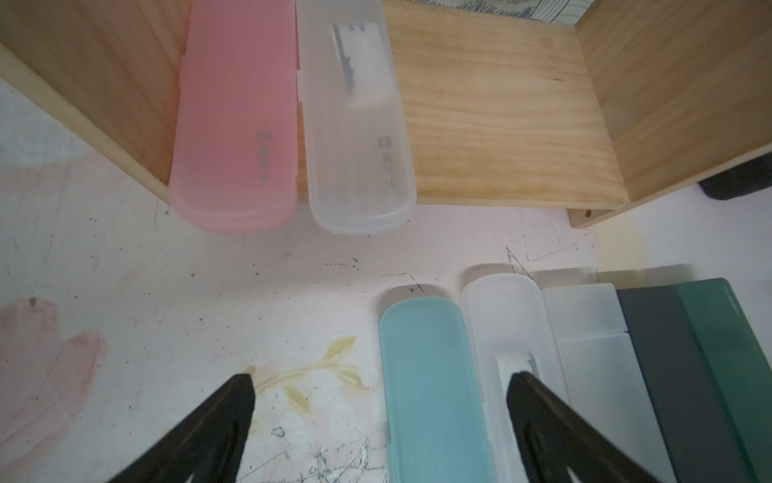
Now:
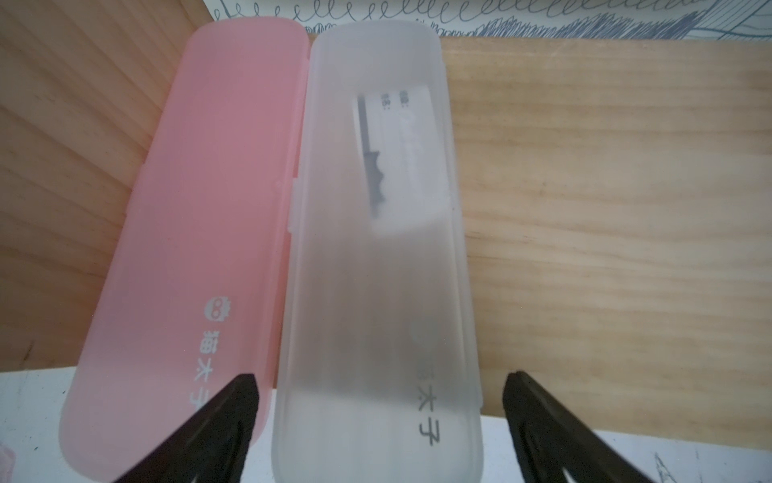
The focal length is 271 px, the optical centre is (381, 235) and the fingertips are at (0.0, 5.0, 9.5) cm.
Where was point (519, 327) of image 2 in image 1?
[432, 156]
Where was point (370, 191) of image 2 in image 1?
[346, 80]
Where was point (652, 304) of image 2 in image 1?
[494, 145]
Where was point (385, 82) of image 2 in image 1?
[350, 18]
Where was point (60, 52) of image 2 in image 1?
out of view
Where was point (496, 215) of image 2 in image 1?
[418, 102]
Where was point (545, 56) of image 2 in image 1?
[443, 17]
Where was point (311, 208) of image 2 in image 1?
[311, 88]
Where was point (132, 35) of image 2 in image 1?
out of view
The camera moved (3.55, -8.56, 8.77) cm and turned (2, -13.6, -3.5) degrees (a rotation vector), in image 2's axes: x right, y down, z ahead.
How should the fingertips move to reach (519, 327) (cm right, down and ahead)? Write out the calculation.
In image 1: (432, 156)
Lens distortion: small, but non-square pixels can throw off triangulation
Estimated depth ≈ 11.8 cm
Right of the camera ≈ 6.0 cm
Down from the camera ≈ 3.8 cm
Offset = (right, down, depth) - fingertips = (6.0, 3.8, 11.8) - (0.0, 5.0, 9.5) = (6.0, -1.2, 2.3) cm
Between the fingers? no
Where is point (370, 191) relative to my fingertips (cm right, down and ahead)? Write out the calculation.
In image 1: (346, 80)
Lens distortion: small, but non-square pixels can throw off triangulation
Estimated depth ≈ 12.2 cm
Right of the camera ≈ -0.5 cm
Down from the camera ≈ -1.8 cm
Offset = (right, down, depth) - fingertips = (-0.5, -1.8, 12.2) - (0.0, 5.0, 9.5) = (-0.5, -6.8, 2.7) cm
Between the fingers? no
